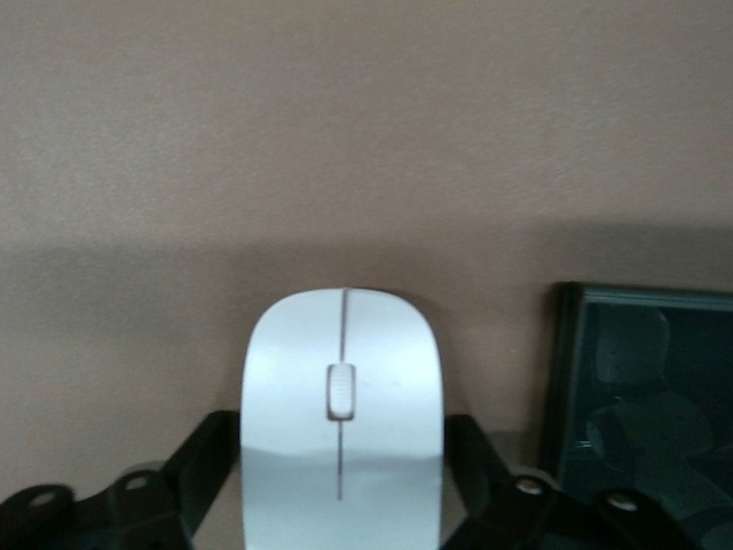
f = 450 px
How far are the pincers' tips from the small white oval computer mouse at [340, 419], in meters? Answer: Roughly 0.051m.
